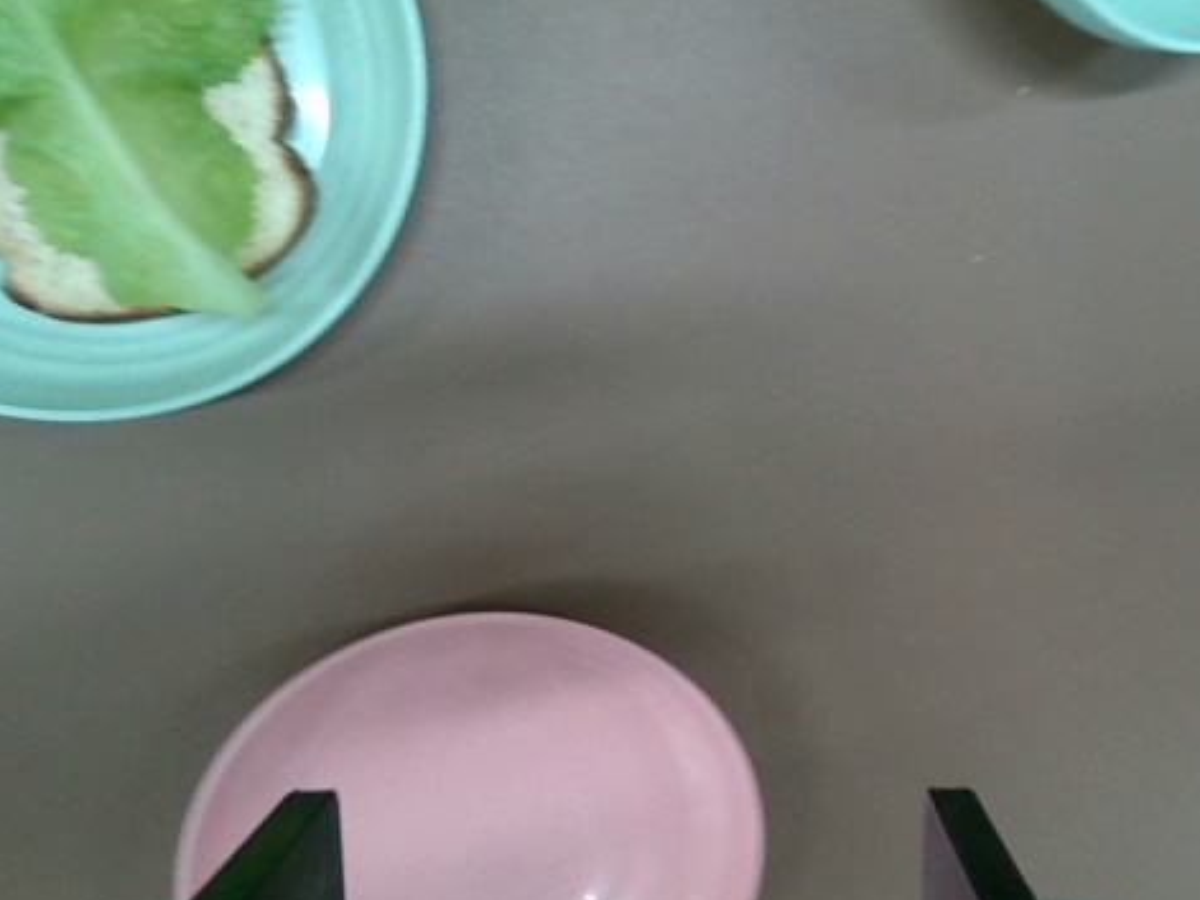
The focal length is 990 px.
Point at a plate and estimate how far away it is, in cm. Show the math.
Location: (551, 814)
Edges: (184, 826), (760, 826)
Apparent span = 760 - 184 = 576 px
True span ~ 19.5 cm
Distance = focal length * true span / apparent span = 990 * 19.5 / 576 = 33.5 cm
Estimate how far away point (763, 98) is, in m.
0.33
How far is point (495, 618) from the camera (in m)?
0.33
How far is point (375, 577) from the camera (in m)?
0.34
